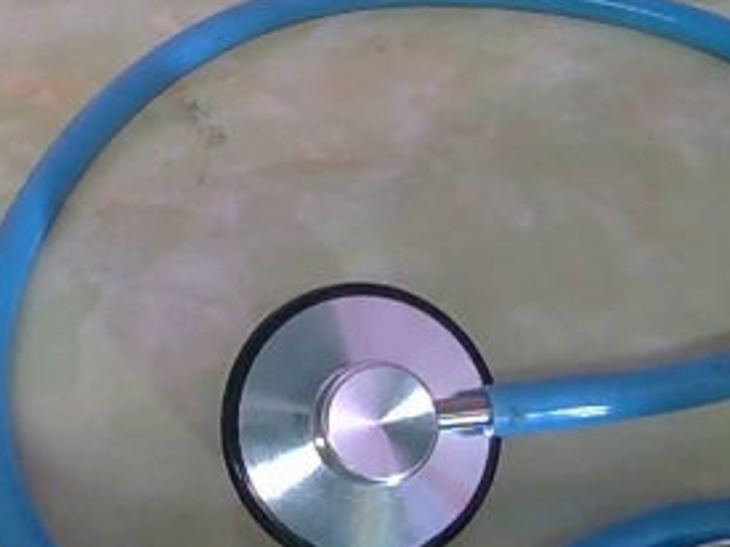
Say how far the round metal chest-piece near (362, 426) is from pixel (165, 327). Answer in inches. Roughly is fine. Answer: 2
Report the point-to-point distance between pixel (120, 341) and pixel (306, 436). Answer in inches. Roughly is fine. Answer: 2
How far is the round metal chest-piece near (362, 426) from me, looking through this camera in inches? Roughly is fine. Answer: 6
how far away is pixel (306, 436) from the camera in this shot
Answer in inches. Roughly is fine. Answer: 6
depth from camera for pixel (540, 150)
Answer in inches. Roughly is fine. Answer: 9
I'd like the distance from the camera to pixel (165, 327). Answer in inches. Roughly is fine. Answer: 8
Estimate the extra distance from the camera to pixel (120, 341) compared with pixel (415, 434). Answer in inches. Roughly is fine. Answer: 1
